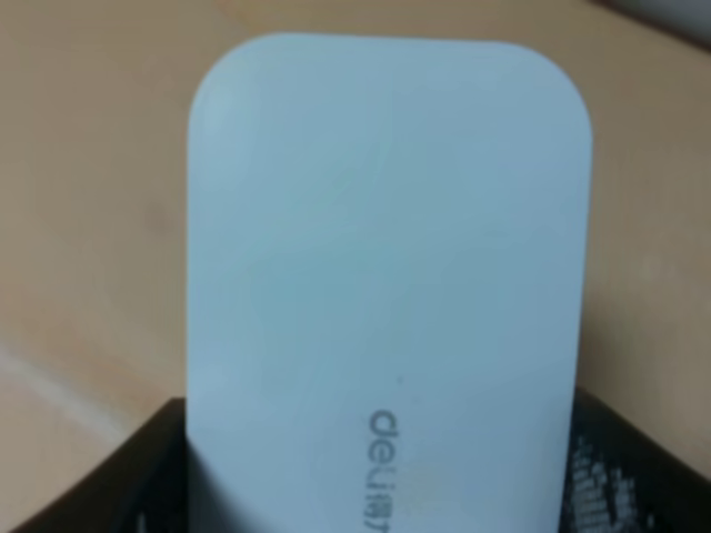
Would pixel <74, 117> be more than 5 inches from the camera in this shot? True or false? true
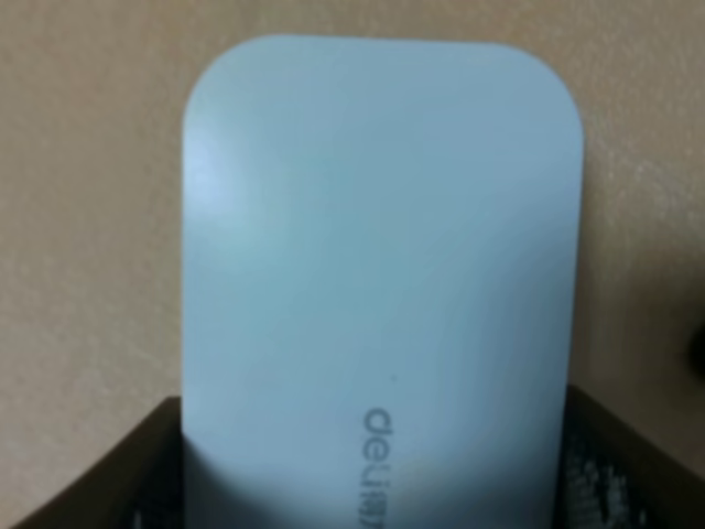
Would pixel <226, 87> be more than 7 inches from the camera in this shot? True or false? false
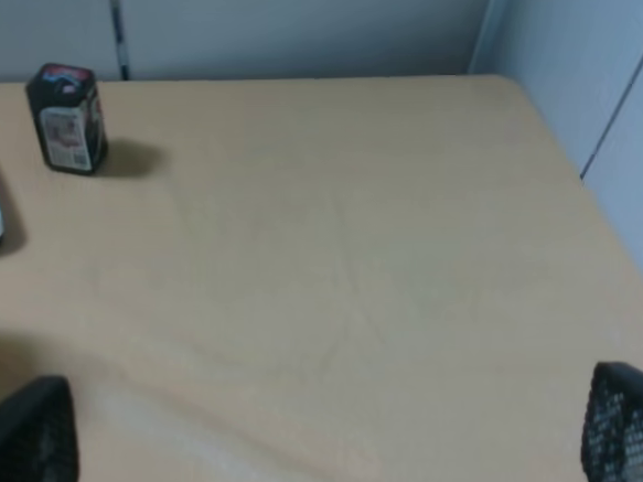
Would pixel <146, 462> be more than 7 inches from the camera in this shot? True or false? true
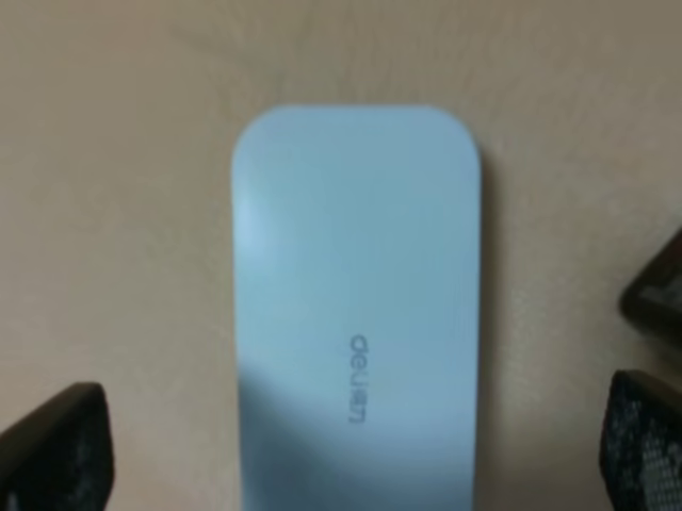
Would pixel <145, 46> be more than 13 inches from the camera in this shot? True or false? false
